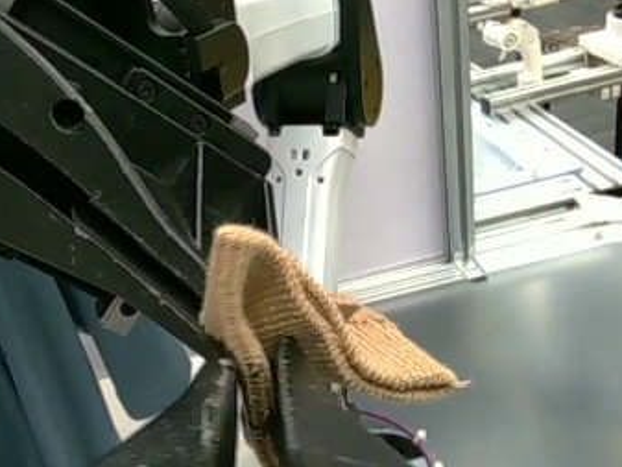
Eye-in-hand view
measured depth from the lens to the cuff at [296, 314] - 13.5 cm
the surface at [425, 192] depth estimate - 87.4 cm
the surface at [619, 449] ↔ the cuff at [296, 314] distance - 60.4 cm
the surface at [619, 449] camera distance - 64.4 cm
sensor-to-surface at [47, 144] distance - 17.1 cm
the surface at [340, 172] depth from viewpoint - 56.1 cm
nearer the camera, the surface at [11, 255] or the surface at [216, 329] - The surface at [216, 329]
